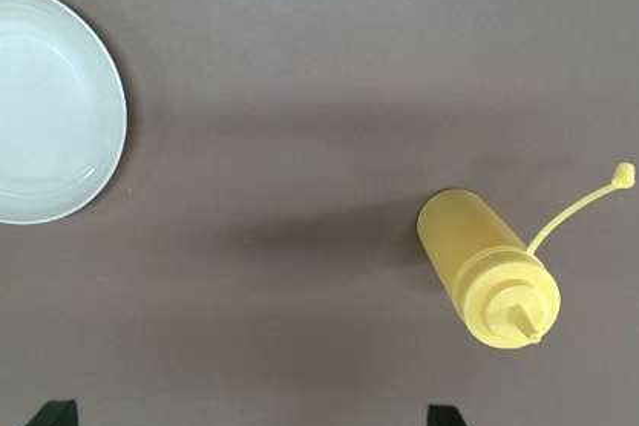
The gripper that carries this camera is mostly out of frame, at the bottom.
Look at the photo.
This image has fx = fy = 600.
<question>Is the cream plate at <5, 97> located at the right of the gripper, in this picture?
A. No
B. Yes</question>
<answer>A</answer>
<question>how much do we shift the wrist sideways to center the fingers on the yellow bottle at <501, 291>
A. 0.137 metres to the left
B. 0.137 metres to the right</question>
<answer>B</answer>
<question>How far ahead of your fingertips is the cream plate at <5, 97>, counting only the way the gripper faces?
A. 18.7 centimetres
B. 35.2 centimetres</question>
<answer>B</answer>
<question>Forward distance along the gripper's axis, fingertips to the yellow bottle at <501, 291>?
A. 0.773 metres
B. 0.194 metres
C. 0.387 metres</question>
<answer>B</answer>
